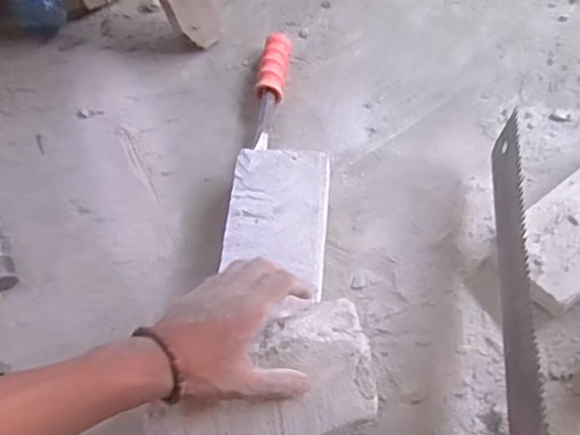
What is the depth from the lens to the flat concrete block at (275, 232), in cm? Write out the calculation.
Opposite edges: (313, 150), (313, 300)
True size across the view ≈ 15.9 cm
Apparent size = 300 - 150 = 150 px
Focal length ≈ 610 px
Distance = focal length × true size / apparent size = 610 × 15.9 / 150 = 64.7 cm
